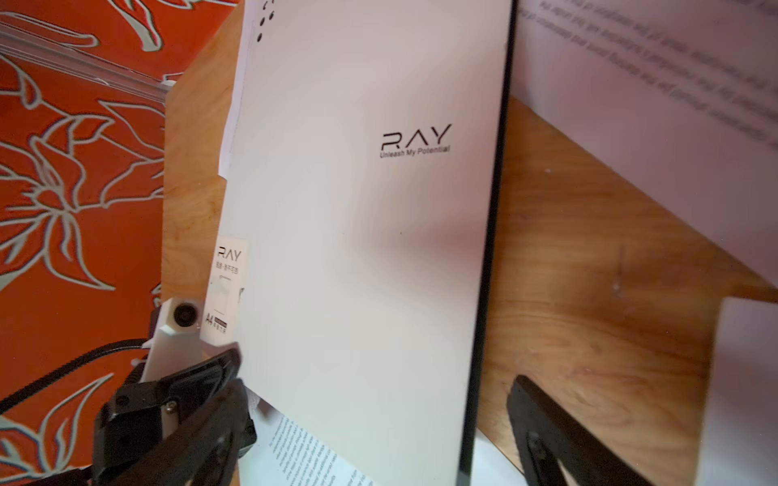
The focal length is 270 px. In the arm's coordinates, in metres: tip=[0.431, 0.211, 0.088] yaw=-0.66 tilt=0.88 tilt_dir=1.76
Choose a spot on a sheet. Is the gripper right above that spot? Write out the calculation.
Sheet: pixel (652, 79)
Where the gripper would land: (464, 342)
Offset right in the image ≈ 0.077 m
Offset up in the image ≈ 0.104 m
Image right, in the arm's axes = (cos(yaw), sin(yaw)) = (cos(-0.66), sin(-0.66)) = (0.790, -0.613)
Image up, in the arm's axes = (-sin(yaw), cos(yaw)) = (0.613, 0.790)
Move = offset right × image right + offset up × image up = 0.077 × (0.790, -0.613) + 0.104 × (0.613, 0.790) = (0.125, 0.035) m
Goal = tip + move = (0.431, 0.211) + (0.125, 0.035) = (0.556, 0.246) m
Length of the move = √(0.125² + 0.035²) = 0.130 m
Lined up (within 0.02 m)? 0.130 ≥ 0.02, so no
